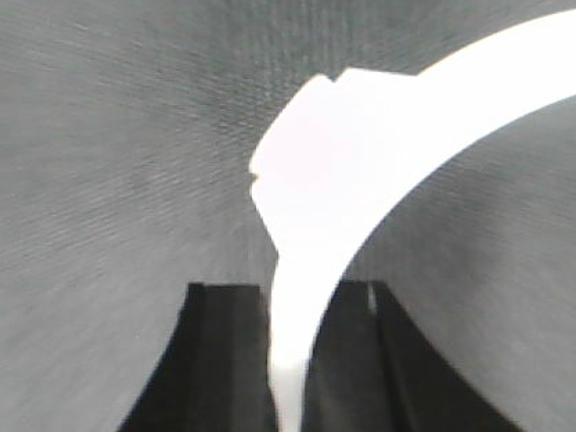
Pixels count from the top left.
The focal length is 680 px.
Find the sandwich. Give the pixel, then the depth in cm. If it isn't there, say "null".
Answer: null
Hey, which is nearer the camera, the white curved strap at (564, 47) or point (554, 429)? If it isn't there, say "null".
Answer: white curved strap at (564, 47)
